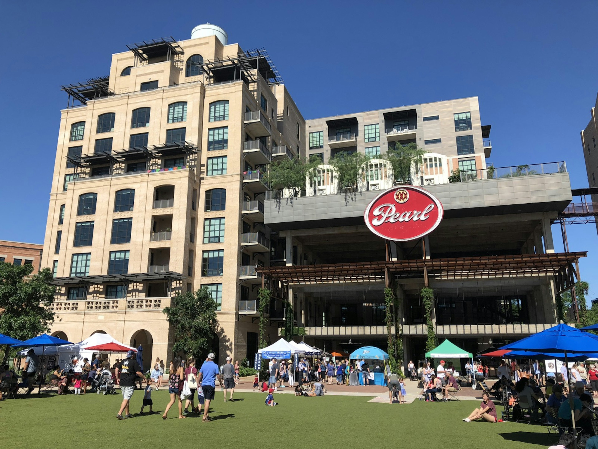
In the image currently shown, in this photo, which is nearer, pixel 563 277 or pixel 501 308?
pixel 563 277

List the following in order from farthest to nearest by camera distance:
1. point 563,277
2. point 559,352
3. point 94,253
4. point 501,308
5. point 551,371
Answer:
1. point 501,308
2. point 94,253
3. point 563,277
4. point 551,371
5. point 559,352

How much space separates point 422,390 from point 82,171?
4489cm

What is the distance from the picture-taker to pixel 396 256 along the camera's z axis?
44.9m

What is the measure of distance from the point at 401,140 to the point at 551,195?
3350 centimetres

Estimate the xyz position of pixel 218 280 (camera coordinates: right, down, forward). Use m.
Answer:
(-7.83, 5.50, 46.31)

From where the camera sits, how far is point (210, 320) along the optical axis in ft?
137

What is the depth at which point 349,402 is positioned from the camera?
21.4 metres

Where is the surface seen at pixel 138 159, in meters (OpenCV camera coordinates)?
(-17.92, -7.25, 52.75)

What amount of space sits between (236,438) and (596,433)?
821 centimetres

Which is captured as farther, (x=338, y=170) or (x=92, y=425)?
(x=338, y=170)

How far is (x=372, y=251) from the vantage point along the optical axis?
59.5m

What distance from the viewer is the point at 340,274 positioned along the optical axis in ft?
141

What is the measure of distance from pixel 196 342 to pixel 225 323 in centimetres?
557

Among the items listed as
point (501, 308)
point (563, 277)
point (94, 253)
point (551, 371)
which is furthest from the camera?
point (501, 308)

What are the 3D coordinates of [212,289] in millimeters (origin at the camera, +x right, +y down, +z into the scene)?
(-8439, 6385, 46312)

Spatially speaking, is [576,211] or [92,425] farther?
[576,211]

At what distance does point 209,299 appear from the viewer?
4209 centimetres

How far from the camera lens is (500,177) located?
4234cm

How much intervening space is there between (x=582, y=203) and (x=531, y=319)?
1287 cm

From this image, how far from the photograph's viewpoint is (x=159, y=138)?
5188 centimetres

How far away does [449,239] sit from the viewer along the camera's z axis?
5278cm

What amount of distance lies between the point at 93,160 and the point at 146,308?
19808mm
